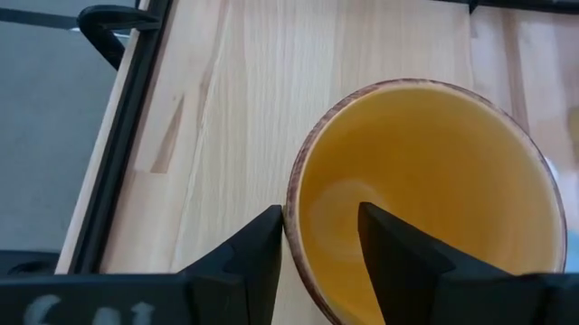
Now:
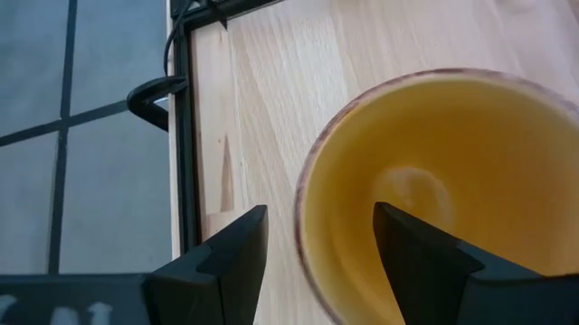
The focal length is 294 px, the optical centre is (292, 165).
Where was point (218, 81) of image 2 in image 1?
[193, 38]
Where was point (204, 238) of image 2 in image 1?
[123, 194]
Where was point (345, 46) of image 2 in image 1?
[340, 52]
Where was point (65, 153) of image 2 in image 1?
out of view
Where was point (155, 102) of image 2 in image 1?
[112, 31]
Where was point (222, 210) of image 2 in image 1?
[152, 171]
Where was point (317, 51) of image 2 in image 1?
[313, 46]
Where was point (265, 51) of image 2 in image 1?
[263, 24]
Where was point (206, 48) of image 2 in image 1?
[191, 0]
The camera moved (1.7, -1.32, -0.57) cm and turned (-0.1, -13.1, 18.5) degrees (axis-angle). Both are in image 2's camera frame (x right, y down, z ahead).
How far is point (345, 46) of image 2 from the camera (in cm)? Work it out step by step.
Match in image 1: (340, 52)
Lens distortion: small
Corrected for the turn = (340, 52) rotated by (0.1, 13.1, -18.5) degrees = (370, 25)
Parallax in x = 370 - 345 = 25 px
Pixels from centre = 370 - 292 = 78 px
Depth = (focal length · move right - pixels from centre · move ahead) / parallax = (294 · 1.7 - 78 · (-0.57)) / 25 = (499.8 - (-44.46)) / 25 = 544.26 / 25 = 21.8 cm
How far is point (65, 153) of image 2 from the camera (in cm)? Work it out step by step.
Match in image 1: out of view, so can't triangulate
Depth ≈ 162.4 cm
